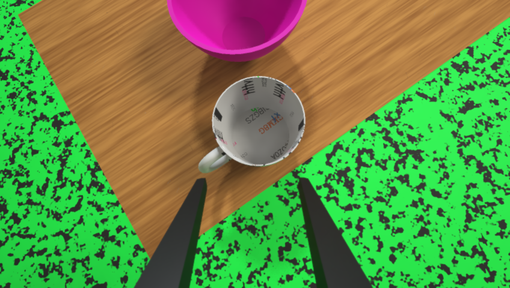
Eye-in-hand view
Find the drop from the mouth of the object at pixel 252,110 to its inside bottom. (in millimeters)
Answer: about 62 mm
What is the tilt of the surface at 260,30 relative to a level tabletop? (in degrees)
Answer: about 1 deg
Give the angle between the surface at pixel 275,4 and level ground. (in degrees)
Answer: about 56 deg
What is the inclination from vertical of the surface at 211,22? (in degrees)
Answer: about 37 deg
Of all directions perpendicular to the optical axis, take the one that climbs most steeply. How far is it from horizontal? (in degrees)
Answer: about 11 deg
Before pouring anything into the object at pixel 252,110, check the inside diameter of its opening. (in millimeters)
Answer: about 80 mm
